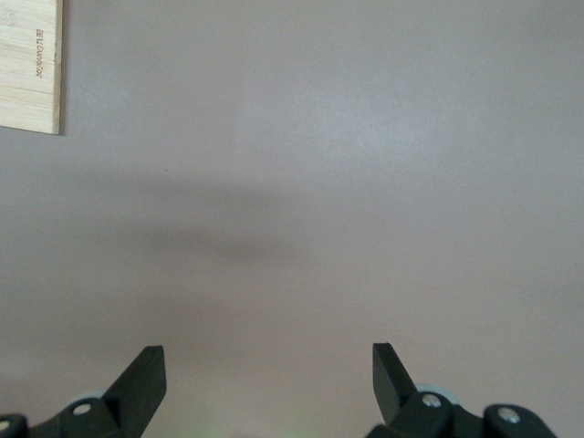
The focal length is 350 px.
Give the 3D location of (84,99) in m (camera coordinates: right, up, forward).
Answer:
(-0.345, 0.198, 0.575)

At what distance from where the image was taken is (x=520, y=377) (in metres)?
0.644

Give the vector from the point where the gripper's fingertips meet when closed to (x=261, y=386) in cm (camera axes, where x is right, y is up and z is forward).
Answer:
(-5.1, -25.2, 49.5)

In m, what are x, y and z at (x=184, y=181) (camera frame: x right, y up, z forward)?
(-0.185, 0.066, 0.595)

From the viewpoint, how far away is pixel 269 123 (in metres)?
0.575

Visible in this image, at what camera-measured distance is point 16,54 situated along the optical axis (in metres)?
0.551

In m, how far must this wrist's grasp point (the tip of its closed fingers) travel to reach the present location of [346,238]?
0.454

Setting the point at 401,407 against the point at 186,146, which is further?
the point at 186,146

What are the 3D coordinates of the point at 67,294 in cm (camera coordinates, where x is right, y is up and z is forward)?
(-41.1, -13.4, 63.6)

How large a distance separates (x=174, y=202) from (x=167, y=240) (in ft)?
0.227

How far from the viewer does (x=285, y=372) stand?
0.653 metres

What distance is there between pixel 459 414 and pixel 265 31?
578 mm

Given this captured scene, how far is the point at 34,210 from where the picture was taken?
0.610 m

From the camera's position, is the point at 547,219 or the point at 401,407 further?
the point at 547,219

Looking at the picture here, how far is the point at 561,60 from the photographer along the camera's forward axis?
54.5 cm

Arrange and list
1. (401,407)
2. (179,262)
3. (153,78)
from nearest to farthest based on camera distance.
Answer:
1. (401,407)
2. (153,78)
3. (179,262)

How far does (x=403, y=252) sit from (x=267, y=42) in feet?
1.346

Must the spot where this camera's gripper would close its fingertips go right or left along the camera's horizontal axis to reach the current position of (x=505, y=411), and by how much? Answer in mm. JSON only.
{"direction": "right", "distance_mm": 70}

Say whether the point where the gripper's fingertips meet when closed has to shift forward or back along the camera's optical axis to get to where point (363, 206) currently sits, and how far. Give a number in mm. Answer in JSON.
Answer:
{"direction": "forward", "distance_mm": 432}

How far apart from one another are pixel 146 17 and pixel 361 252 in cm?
51.5

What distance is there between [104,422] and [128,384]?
2.2 centimetres

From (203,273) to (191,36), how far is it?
0.391m

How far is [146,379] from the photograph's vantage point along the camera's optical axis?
0.434 ft

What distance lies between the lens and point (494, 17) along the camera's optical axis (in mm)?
537

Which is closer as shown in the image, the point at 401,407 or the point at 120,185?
the point at 401,407

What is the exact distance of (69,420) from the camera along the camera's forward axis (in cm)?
9.9

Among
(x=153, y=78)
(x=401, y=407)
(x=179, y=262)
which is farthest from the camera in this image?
(x=179, y=262)
